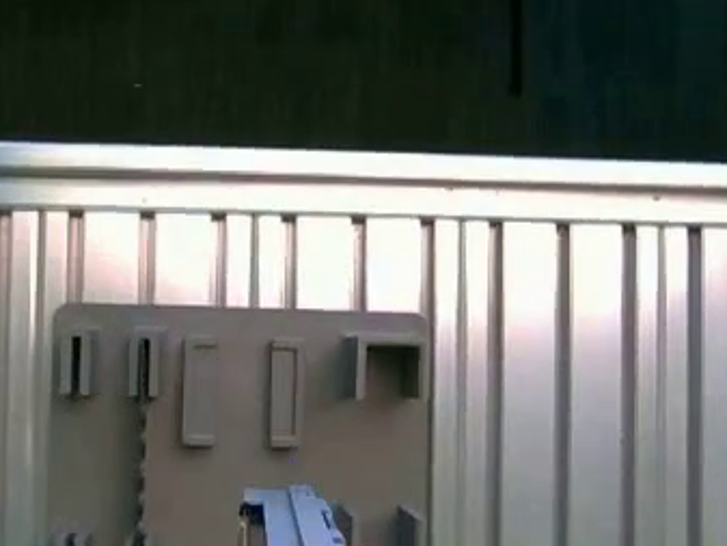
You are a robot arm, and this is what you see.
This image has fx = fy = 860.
Which is at less depth: point (186,281) or point (218,139)?
=> point (186,281)
Less than 230 mm between the lens and the grey holder at (214,437)? Write 1 for yes and 0 for no.
=> 0
How much distance separates the camera from point (320,5) in millimetres? Roughly is fine.
=> 1322 mm
How far away does point (227,465) sit from the point where this was shot in millimetres? Roughly is fine.
=> 454 mm
I need the actual distance from point (218,139) to the grey holder at (214,437), not the on-screen one. (in millimetres) Roughly is fine.
=> 885 mm
